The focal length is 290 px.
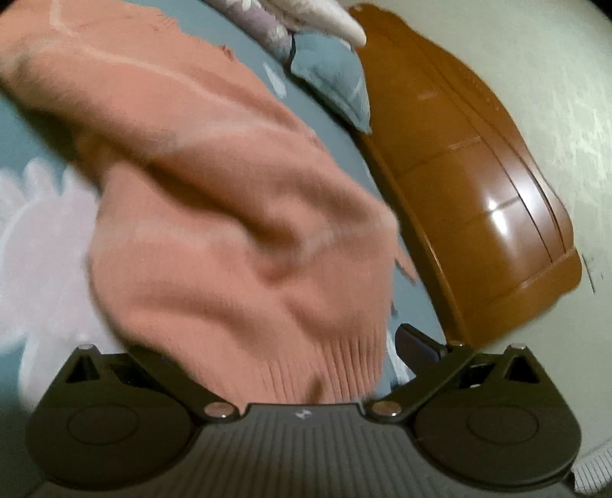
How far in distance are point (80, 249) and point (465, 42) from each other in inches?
62.29

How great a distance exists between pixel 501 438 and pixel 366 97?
104.0cm

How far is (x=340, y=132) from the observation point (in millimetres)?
810

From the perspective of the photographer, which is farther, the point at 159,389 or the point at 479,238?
the point at 479,238

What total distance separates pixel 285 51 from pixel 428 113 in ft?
1.806

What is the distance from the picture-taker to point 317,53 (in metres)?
0.666

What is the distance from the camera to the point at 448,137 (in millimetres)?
833

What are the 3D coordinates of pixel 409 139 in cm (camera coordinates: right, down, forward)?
(37.2, -42.1, 89.5)

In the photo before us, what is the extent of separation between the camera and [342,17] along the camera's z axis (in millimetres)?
663

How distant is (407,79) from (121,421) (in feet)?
4.069

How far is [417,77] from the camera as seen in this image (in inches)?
35.77

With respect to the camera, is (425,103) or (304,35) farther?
(425,103)

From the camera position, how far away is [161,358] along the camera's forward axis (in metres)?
0.079

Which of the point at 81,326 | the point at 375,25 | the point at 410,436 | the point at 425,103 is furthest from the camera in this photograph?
the point at 375,25

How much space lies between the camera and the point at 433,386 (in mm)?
68

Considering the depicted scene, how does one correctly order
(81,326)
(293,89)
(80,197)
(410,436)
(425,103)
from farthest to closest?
(425,103), (293,89), (80,197), (81,326), (410,436)

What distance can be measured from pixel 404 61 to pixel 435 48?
0.189 metres

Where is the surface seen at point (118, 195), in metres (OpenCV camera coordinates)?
(-0.085, -0.029, 0.109)

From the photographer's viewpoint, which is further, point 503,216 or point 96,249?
point 503,216

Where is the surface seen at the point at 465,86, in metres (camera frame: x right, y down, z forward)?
(0.638, -0.676, 0.837)

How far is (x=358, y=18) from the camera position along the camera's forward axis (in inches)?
42.76

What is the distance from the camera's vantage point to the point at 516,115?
804mm

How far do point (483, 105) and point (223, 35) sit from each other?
3.048 ft
